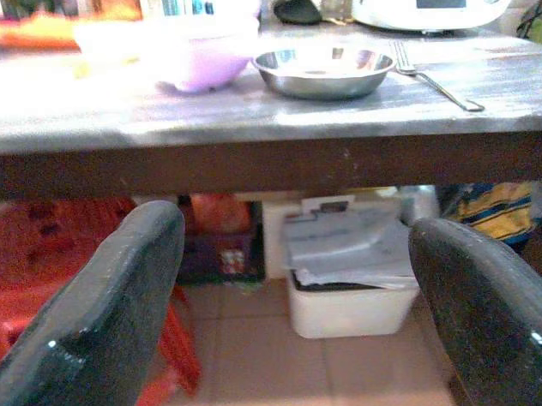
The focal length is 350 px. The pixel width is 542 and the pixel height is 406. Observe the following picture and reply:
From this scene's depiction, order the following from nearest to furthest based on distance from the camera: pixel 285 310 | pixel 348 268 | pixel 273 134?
pixel 273 134
pixel 348 268
pixel 285 310

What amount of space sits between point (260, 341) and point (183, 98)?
746mm

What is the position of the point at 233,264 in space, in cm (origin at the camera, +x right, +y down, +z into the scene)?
(-11.3, 18.8, 106.9)

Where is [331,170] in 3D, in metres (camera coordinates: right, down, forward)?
(0.066, -0.036, 0.379)

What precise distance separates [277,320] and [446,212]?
0.549 metres

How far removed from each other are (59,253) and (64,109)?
0.290 meters

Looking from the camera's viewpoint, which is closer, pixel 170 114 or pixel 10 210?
pixel 170 114

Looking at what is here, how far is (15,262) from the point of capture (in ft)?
1.759

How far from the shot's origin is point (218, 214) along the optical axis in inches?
38.73

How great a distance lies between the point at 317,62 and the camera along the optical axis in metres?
0.423

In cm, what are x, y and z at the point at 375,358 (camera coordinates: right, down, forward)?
(26.8, 40.0, 88.8)

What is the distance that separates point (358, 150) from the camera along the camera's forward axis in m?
0.367

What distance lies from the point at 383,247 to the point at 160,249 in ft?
2.698

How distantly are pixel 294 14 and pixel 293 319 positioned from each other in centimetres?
74.0

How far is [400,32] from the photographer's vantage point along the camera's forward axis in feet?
2.227

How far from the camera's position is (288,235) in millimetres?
870

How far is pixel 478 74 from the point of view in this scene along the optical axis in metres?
0.431

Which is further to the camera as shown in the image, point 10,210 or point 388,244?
point 388,244

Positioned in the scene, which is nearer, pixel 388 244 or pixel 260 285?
pixel 388 244

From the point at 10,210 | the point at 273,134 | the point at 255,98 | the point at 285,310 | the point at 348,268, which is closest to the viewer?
the point at 273,134

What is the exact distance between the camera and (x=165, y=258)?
84mm

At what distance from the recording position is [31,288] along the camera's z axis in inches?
19.55
